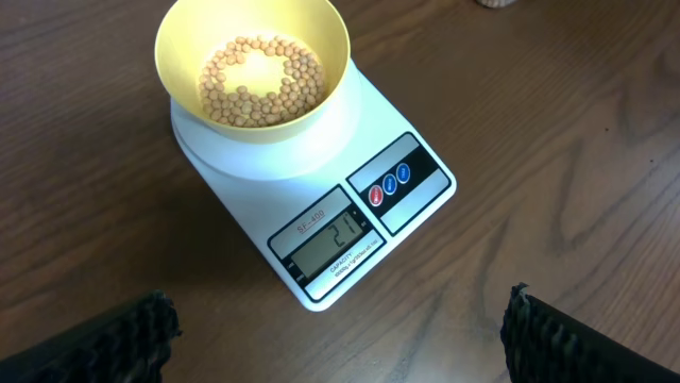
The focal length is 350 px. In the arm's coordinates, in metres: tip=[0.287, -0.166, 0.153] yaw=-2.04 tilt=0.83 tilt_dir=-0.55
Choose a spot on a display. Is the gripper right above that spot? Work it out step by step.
Display: at (332, 240)
Going straight down, the gripper lands at: (319, 319)
Offset right in the image ≈ 0.007 m
Offset up in the image ≈ 0.053 m
Image right, in the arm's axes = (cos(yaw), sin(yaw)) = (cos(-2.04), sin(-2.04)) = (-0.452, -0.892)
Image up, in the arm's axes = (-sin(yaw), cos(yaw)) = (0.892, -0.452)
Move = offset right × image right + offset up × image up = 0.007 × (-0.452, -0.892) + 0.053 × (0.892, -0.452) = (0.044, -0.030) m
Goal = tip + move = (0.287, -0.166) + (0.044, -0.030) = (0.331, -0.196) m
Distance to move = √(0.044² + (-0.030)²) = 0.053 m
Lined up (within 0.02 m)? 0.053 ≥ 0.02, so no
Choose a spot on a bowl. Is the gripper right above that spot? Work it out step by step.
Bowl: at (176, 49)
Going straight down, the gripper lands at: (319, 319)
Offset right in the image ≈ -0.100 m
Offset up in the image ≈ 0.160 m
Image right, in the arm's axes = (cos(yaw), sin(yaw)) = (cos(-2.04), sin(-2.04)) = (-0.452, -0.892)
Image up, in the arm's axes = (-sin(yaw), cos(yaw)) = (0.892, -0.452)
Move = offset right × image right + offset up × image up = -0.100 × (-0.452, -0.892) + 0.160 × (0.892, -0.452) = (0.188, 0.017) m
Goal = tip + move = (0.287, -0.166) + (0.188, 0.017) = (0.475, -0.149) m
Distance to move = √(0.188² + 0.017²) = 0.189 m
Lined up (within 0.02 m)? 0.189 ≥ 0.02, so no
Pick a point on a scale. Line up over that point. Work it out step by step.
Scale: at (414, 138)
Going straight down, the gripper lands at: (319, 319)
Offset right in the image ≈ 0.070 m
Offset up in the image ≈ 0.136 m
Image right, in the arm's axes = (cos(yaw), sin(yaw)) = (cos(-2.04), sin(-2.04)) = (-0.452, -0.892)
Image up, in the arm's axes = (-sin(yaw), cos(yaw)) = (0.892, -0.452)
Move = offset right × image right + offset up × image up = 0.070 × (-0.452, -0.892) + 0.136 × (0.892, -0.452) = (0.090, -0.124) m
Goal = tip + move = (0.287, -0.166) + (0.090, -0.124) = (0.377, -0.290) m
Distance to move = √(0.090² + (-0.124)²) = 0.153 m
Lined up before moving (within 0.02 m)? 0.153 ≥ 0.02, so no
